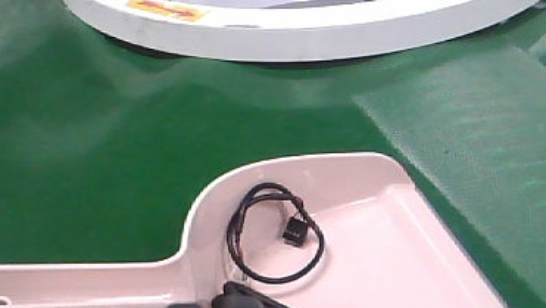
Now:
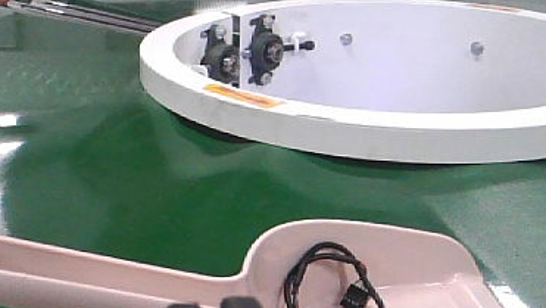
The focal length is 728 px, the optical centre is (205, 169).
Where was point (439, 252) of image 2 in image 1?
[371, 169]
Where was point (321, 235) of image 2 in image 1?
[258, 177]
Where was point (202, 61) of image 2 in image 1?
out of view
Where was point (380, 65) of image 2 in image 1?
out of view
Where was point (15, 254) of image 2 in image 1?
out of view
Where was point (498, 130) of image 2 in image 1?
[423, 13]
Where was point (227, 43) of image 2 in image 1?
out of view
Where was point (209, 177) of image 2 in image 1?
[145, 104]
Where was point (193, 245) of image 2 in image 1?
[137, 188]
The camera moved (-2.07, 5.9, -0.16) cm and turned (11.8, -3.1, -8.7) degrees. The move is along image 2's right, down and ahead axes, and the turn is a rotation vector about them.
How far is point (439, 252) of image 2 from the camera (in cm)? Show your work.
In image 1: (371, 169)
Lens distortion: small
Corrected for the turn = (371, 169) rotated by (-11.8, 3.1, 8.7) degrees = (404, 351)
Parallax in y = 351 - 252 = 99 px
Pixels from centre = 351 - 169 = 182 px
Depth = (focal length · move down - pixels from centre · move ahead) / parallax = (728 · 5.9 - 182 · (-0.16)) / 99 = (4295.2 - (-29.12)) / 99 = 4324.32 / 99 = 43.7 cm
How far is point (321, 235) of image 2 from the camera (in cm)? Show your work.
In image 1: (258, 177)
Lens distortion: small
Corrected for the turn = (258, 177) rotated by (-11.8, 3.1, 8.7) degrees = (286, 341)
Parallax in y = 341 - 235 = 106 px
Pixels from centre = 341 - 169 = 172 px
Depth = (focal length · move down - pixels from centre · move ahead) / parallax = (728 · 5.9 - 172 · (-0.16)) / 106 = (4295.2 - (-27.52)) / 106 = 4322.72 / 106 = 40.8 cm
